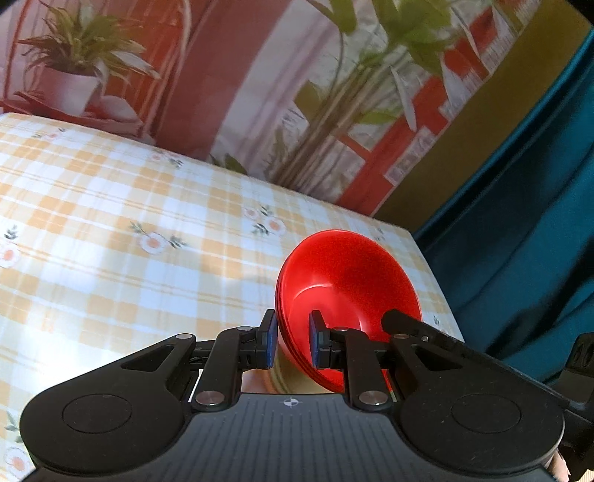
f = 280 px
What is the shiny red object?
It is a bowl.
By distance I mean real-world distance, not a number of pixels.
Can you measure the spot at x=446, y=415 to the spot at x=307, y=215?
Just about 40.5 centimeters.
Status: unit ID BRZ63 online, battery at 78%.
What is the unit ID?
BRZ63
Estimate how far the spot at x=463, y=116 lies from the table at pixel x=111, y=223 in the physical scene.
Best guess: 64.8 centimeters.
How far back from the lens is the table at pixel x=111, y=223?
24.5 centimeters from the camera.
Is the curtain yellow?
No, the curtain is teal blue.
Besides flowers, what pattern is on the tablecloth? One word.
Plaid
